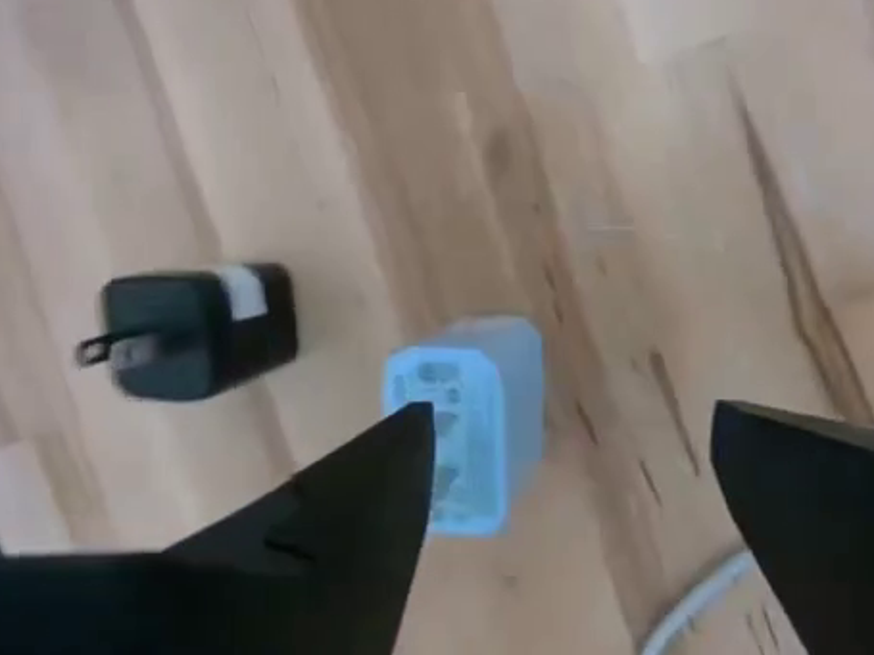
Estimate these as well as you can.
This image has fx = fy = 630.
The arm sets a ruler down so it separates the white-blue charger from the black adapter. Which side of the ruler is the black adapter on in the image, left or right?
Left.
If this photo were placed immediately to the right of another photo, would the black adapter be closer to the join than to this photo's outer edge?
Yes.
